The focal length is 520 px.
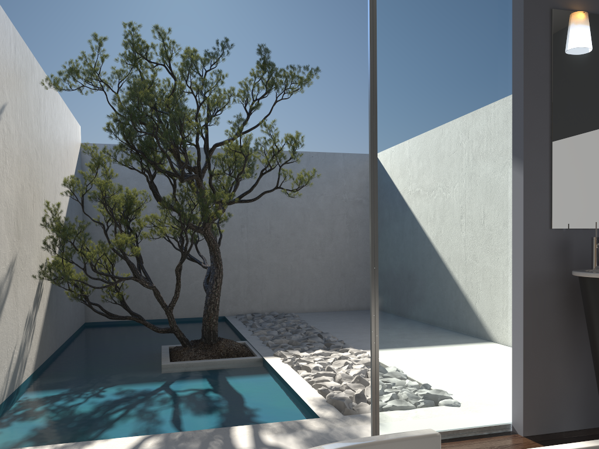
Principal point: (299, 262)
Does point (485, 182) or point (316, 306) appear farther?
point (316, 306)

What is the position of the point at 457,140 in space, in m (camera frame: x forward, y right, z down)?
(2.99, 0.91, -0.70)

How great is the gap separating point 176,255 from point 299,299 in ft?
7.14

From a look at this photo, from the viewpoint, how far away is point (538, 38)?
2976mm

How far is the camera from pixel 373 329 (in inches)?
113

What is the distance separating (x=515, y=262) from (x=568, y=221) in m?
0.39

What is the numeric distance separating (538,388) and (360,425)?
3.54 feet

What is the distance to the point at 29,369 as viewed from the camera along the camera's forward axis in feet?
15.1

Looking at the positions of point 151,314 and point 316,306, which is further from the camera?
point 316,306

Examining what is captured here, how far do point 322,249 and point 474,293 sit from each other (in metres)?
5.94

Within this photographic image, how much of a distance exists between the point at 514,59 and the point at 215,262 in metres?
3.55

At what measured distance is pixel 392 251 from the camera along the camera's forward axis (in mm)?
2900

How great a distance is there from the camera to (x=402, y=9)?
2879 mm

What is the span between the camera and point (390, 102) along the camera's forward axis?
9.43 feet

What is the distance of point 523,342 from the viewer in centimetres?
300

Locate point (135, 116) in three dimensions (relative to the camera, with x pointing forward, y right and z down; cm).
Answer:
(413, -131, -117)

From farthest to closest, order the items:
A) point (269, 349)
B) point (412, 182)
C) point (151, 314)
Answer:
1. point (151, 314)
2. point (269, 349)
3. point (412, 182)

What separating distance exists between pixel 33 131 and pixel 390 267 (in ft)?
12.7

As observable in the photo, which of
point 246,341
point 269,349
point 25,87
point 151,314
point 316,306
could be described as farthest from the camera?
point 316,306

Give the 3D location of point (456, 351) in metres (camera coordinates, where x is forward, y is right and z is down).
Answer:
(3.02, 0.92, 0.52)

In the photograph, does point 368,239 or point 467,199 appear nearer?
point 467,199

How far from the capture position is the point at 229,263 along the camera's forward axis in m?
8.52

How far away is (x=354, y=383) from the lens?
4062mm
